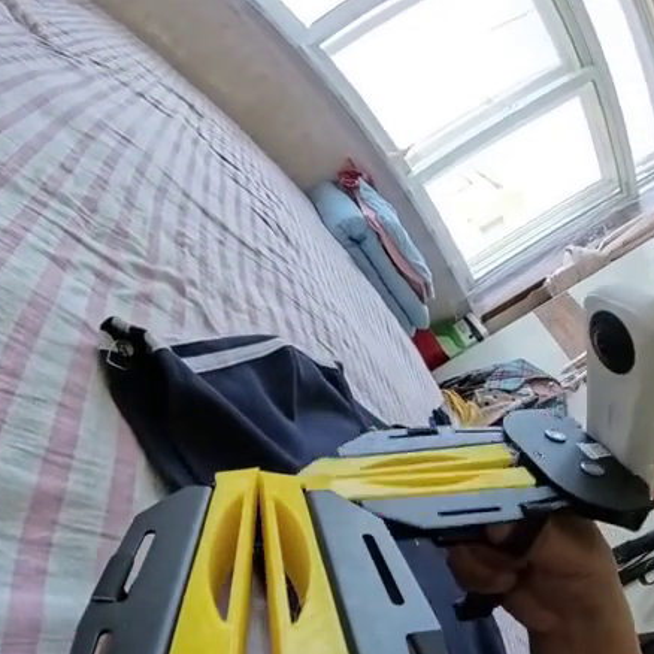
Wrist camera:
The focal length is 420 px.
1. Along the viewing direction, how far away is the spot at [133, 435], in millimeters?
181 millimeters
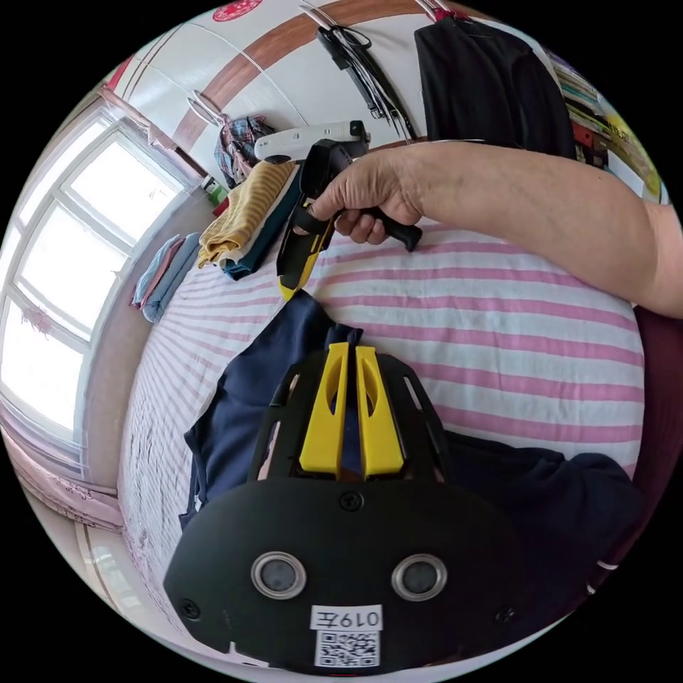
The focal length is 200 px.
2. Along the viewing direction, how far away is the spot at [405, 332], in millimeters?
172 millimeters
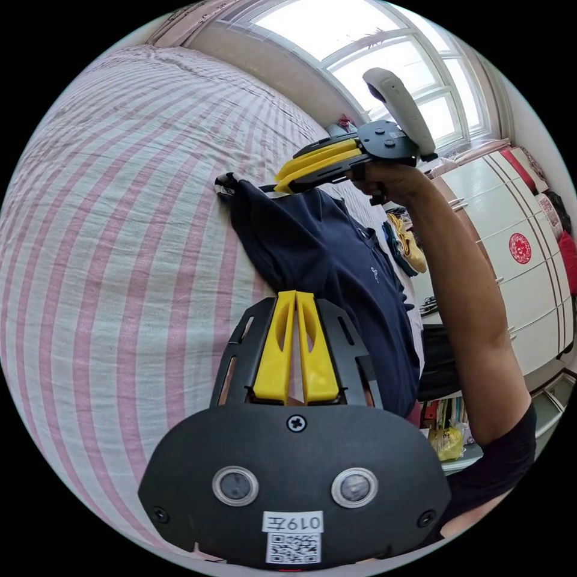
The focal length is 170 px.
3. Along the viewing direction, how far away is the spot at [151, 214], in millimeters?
93 millimeters
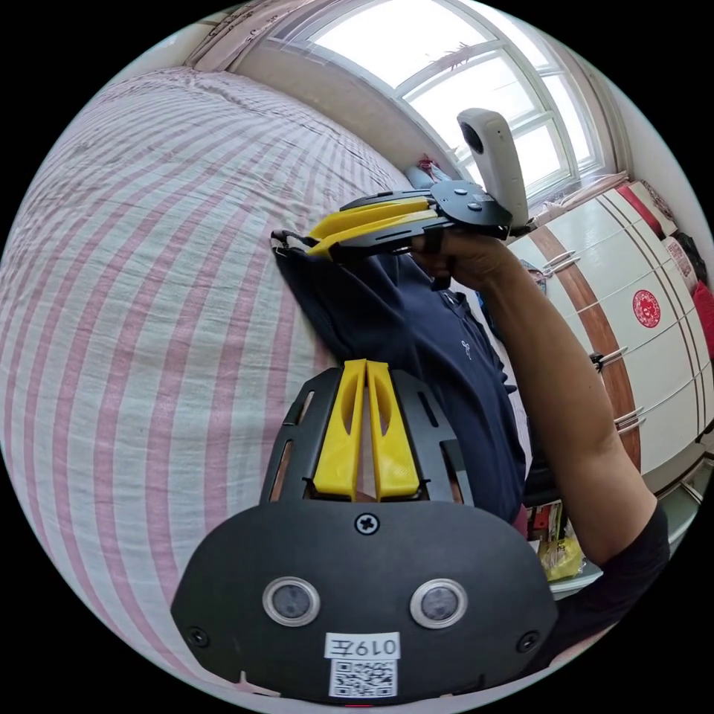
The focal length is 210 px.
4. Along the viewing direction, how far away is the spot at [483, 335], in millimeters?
517 millimeters
